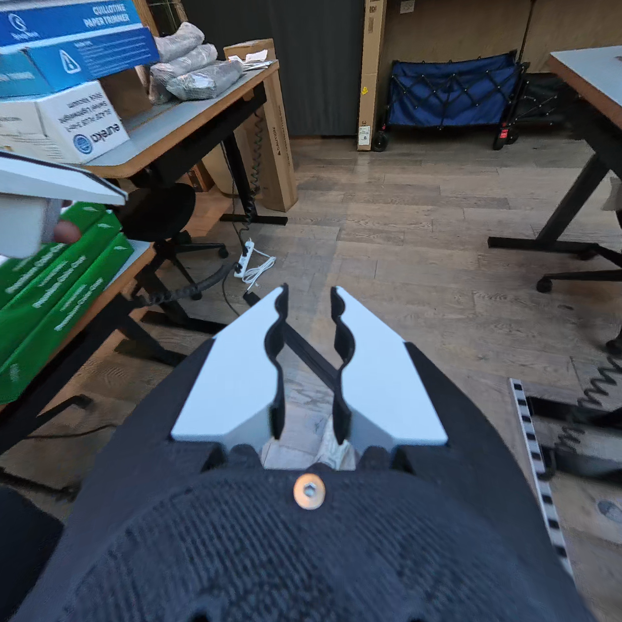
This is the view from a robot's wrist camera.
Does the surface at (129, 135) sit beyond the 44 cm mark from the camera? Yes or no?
yes
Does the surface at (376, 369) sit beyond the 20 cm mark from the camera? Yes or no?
no
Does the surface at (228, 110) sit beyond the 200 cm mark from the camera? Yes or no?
no
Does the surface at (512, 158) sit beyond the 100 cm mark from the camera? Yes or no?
yes
